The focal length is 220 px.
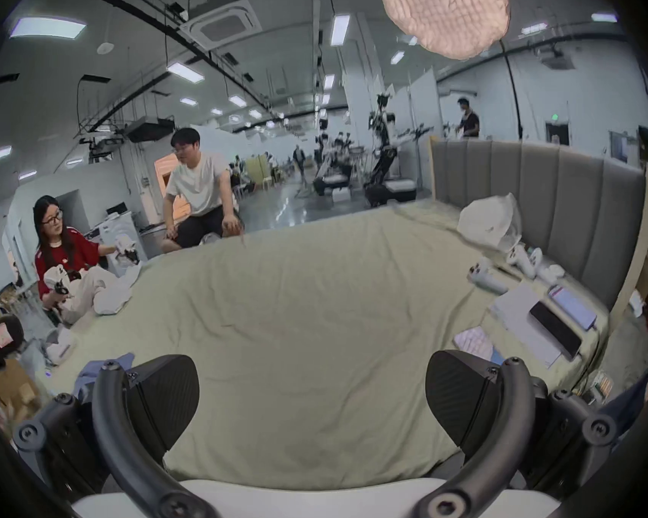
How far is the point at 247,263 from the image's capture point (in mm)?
831

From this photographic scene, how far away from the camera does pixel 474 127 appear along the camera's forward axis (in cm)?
279.9

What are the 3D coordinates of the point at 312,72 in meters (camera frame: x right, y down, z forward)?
(-0.295, -6.230, 5.460)

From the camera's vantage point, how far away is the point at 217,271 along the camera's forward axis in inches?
31.88

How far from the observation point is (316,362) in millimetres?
386

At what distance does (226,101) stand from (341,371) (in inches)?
322.78

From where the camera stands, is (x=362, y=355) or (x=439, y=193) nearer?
(x=362, y=355)

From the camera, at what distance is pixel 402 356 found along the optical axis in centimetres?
36.3

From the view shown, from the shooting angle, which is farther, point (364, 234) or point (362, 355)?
point (364, 234)

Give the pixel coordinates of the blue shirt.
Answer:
(89, 374)

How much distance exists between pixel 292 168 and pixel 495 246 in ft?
21.726

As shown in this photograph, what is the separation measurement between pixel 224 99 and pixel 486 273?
8192 mm

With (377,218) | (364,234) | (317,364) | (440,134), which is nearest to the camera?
(317,364)

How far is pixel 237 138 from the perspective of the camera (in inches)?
248.98

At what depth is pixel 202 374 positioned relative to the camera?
0.370m

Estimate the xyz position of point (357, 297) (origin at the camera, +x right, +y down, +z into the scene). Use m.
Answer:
(0.085, 0.098, 0.540)

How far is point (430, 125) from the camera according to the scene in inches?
92.92

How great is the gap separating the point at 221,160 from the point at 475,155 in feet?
5.066

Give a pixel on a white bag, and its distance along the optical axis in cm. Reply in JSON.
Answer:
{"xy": [491, 223], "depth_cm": 60.2}
